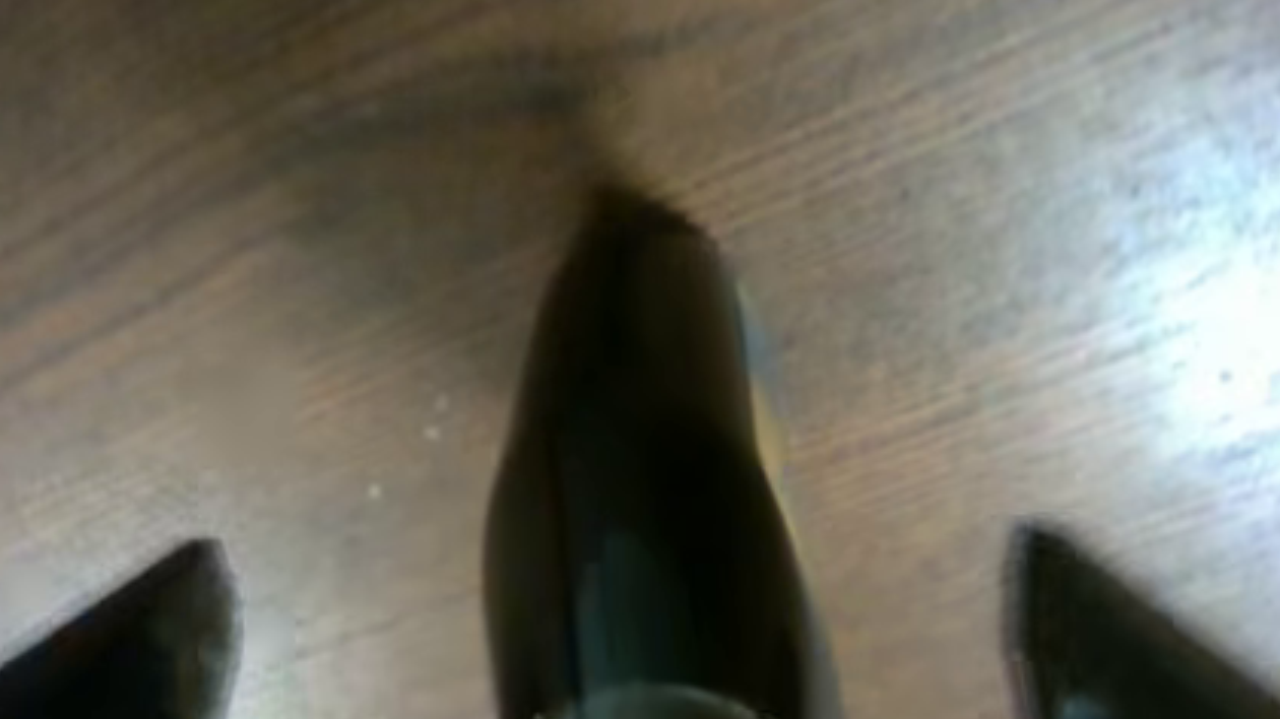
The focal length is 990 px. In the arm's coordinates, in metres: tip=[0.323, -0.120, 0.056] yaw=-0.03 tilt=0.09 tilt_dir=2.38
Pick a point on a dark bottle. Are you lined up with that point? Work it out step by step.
Dark bottle: at (665, 680)
Where the gripper would land: (577, 593)
Error right in the image ≈ 0.008 m
Error up in the image ≈ 0.004 m
Image right, in the arm's axes = (cos(yaw), sin(yaw)) = (cos(-0.03), sin(-0.03)) = (1.000, -0.030)
Image up, in the arm's axes = (-sin(yaw), cos(yaw)) = (0.030, 1.000)
Move = error right × image right + error up × image up = 0.008 × (1.000, -0.030) + 0.004 × (0.030, 1.000) = (0.008, 0.004) m
Target = tip + move = (0.323, -0.120) + (0.008, 0.004) = (0.331, -0.116) m
Distance to move = √(0.008² + 0.004²) = 0.009 m
Lined up (within 0.02 m)? 0.009 < 0.02, so yes
